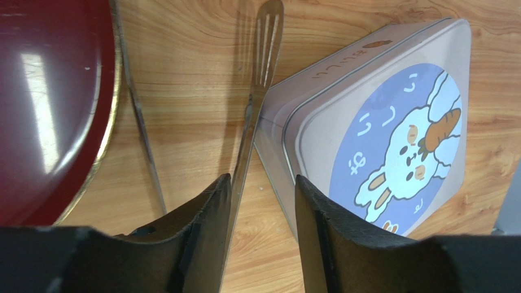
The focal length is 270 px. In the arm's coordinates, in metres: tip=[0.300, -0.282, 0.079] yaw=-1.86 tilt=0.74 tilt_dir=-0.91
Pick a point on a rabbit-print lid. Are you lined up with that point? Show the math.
Rabbit-print lid: pixel (400, 141)
Going straight down, the gripper lands at: (222, 150)
Gap right in the image ≈ 0.125 m
Gap up in the image ≈ 0.008 m
Image right, in the arm's axes = (cos(yaw), sin(yaw)) = (cos(-1.86), sin(-1.86)) = (-0.285, -0.958)
Image up, in the arm's axes = (-sin(yaw), cos(yaw)) = (0.958, -0.285)
Move = gap right * image right + gap up * image up = 0.125 * (-0.285, -0.958) + 0.008 * (0.958, -0.285) = (-0.028, -0.122) m
New position = tip + move = (0.300, -0.282) + (-0.028, -0.122) = (0.272, -0.404) m
Length of the move = sqrt((-0.028)^2 + (-0.122)^2) = 0.125 m
Lined up (within 0.02 m)? 0.125 >= 0.02, so no
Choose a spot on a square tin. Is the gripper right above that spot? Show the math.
Square tin: pixel (362, 127)
Going straight down, the gripper lands at: (222, 150)
Gap right in the image ≈ 0.078 m
Gap up in the image ≈ 0.024 m
Image right, in the arm's axes = (cos(yaw), sin(yaw)) = (cos(-1.86), sin(-1.86)) = (-0.285, -0.958)
Image up, in the arm's axes = (-sin(yaw), cos(yaw)) = (0.958, -0.285)
Move = gap right * image right + gap up * image up = 0.078 * (-0.285, -0.958) + 0.024 * (0.958, -0.285) = (0.001, -0.082) m
New position = tip + move = (0.300, -0.282) + (0.001, -0.082) = (0.301, -0.364) m
Length of the move = sqrt(0.001^2 + (-0.082)^2) = 0.082 m
Lined up (within 0.02 m)? 0.082 >= 0.02, so no
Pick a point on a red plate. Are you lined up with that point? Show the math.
Red plate: pixel (60, 56)
Going straight down, the gripper lands at: (222, 150)
Gap right in the image ≈ -0.092 m
Gap up in the image ≈ 0.068 m
Image right, in the arm's axes = (cos(yaw), sin(yaw)) = (cos(-1.86), sin(-1.86)) = (-0.285, -0.958)
Image up, in the arm's axes = (-sin(yaw), cos(yaw)) = (0.958, -0.285)
Move = gap right * image right + gap up * image up = -0.092 * (-0.285, -0.958) + 0.068 * (0.958, -0.285) = (0.091, 0.069) m
New position = tip + move = (0.300, -0.282) + (0.091, 0.069) = (0.391, -0.213) m
Length of the move = sqrt(0.091^2 + 0.069^2) = 0.114 m
Lined up (within 0.02 m)? 0.114 >= 0.02, so no
